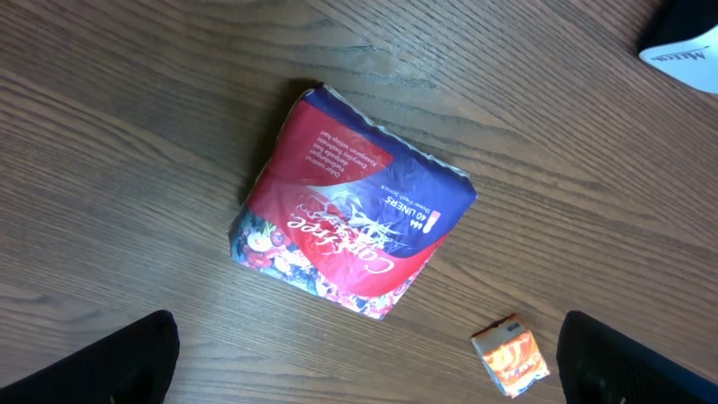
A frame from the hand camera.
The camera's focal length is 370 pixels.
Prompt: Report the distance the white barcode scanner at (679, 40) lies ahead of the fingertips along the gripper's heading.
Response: About 7.5 inches.

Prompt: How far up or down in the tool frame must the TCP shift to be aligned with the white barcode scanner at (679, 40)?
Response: You'd move 2.5 inches up.

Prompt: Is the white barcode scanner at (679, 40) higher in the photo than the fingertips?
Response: Yes.

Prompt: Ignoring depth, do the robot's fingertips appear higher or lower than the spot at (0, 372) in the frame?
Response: In the frame, the robot's fingertips appear higher than the spot at (0, 372).

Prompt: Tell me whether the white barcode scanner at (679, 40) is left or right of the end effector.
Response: From what I can see, right.

